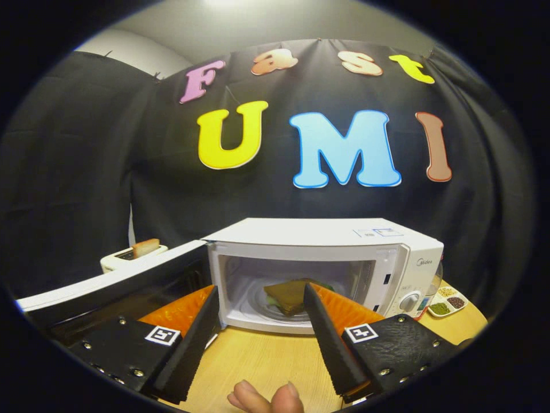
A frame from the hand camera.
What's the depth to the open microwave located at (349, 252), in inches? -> Around 9.3 in.
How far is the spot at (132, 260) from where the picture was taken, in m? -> Around 0.341 m.
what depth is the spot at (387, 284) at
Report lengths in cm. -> Around 23.0 cm.
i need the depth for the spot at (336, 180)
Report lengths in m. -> Around 0.552 m.
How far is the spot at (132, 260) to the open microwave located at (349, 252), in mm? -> Around 467 mm.
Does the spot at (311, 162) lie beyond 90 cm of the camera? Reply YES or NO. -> NO.
